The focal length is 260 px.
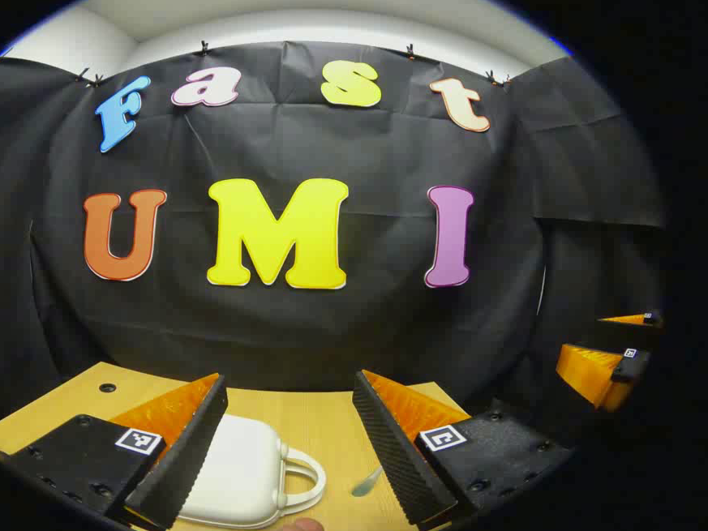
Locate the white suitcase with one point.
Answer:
[243, 474]

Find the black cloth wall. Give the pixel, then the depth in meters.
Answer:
[296, 158], 0.595 meters

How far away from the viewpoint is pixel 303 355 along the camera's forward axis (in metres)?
0.642

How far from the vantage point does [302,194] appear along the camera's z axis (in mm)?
606

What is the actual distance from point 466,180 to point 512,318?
1.768 feet

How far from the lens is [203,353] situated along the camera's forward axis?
57.3 centimetres

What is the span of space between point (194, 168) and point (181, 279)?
341mm

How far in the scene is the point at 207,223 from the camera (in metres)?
0.564

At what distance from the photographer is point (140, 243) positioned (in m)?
0.518

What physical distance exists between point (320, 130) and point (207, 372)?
2.687 feet

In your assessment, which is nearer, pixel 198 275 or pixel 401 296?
pixel 198 275

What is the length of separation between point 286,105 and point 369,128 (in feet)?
0.787

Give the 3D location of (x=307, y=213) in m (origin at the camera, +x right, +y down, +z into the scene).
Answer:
(-0.109, -0.144, 0.612)

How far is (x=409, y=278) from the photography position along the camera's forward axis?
0.689 m

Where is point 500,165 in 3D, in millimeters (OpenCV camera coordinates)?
(520, -371, 721)

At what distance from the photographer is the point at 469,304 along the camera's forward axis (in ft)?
2.421

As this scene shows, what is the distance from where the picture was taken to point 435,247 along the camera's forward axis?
0.692 m
